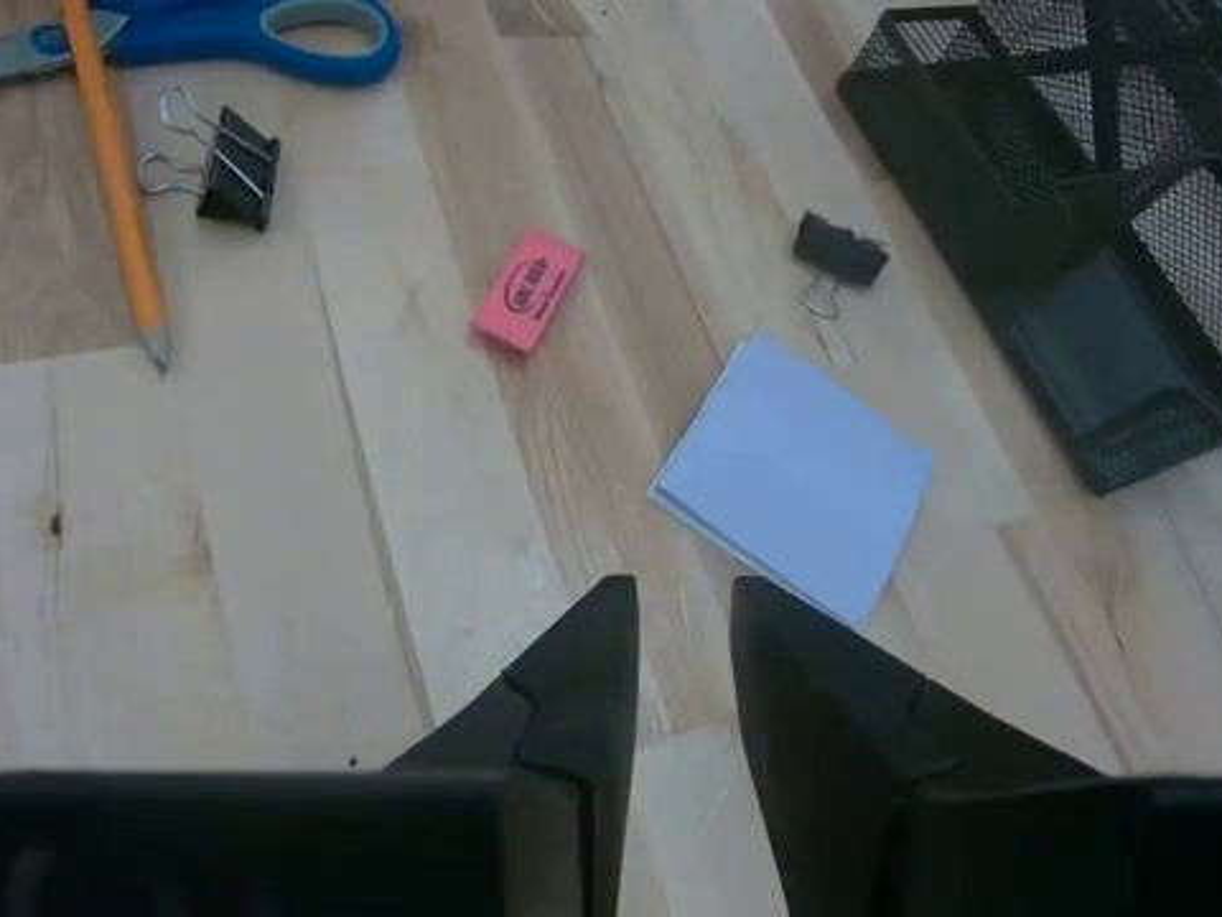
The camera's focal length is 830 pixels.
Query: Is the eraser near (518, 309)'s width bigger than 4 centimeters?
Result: nope
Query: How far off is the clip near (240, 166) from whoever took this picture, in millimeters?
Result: 250 millimeters
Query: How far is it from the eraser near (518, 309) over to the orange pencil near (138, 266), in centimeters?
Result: 10.9 centimeters
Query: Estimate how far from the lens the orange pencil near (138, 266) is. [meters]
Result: 0.236 meters
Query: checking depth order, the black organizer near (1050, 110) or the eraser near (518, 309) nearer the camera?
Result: the eraser
